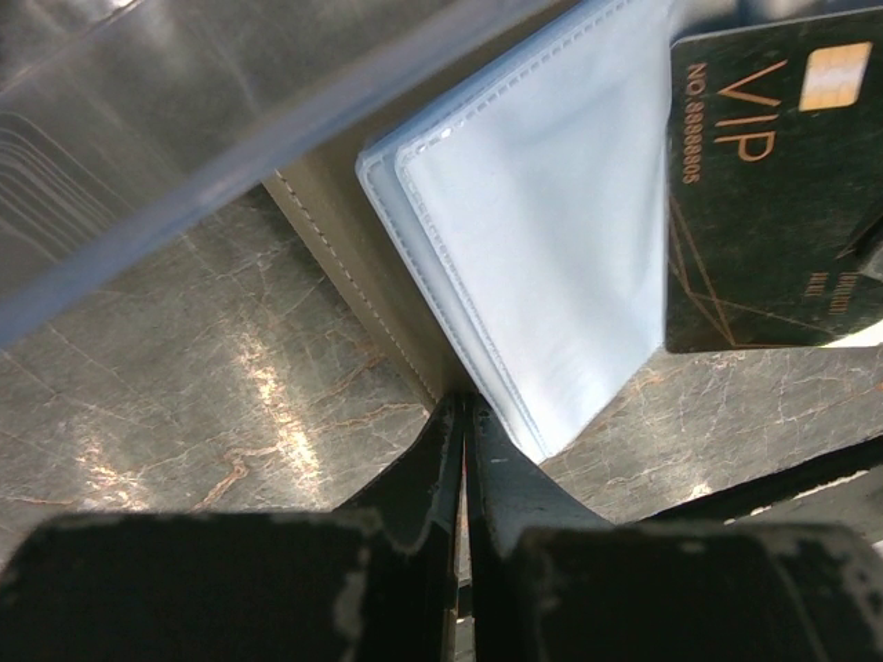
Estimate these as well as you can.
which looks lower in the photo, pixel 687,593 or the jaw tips Pixel 687,593
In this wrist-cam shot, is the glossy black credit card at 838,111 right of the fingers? Yes
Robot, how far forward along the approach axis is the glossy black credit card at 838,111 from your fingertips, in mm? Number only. 15
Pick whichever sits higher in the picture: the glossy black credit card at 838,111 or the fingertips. The glossy black credit card at 838,111
